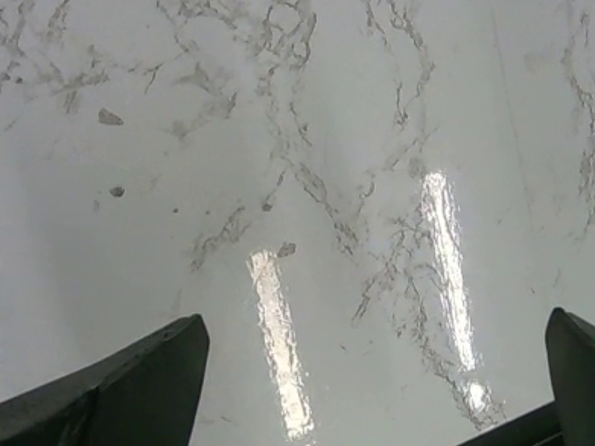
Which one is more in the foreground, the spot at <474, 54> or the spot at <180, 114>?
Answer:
The spot at <180, 114>.
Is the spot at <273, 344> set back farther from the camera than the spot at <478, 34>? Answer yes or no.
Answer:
No.
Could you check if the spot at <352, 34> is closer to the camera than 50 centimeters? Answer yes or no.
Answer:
Yes.
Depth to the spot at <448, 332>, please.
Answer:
Approx. 34.7 centimeters.
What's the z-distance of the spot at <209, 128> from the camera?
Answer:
Approx. 30.5 centimeters.
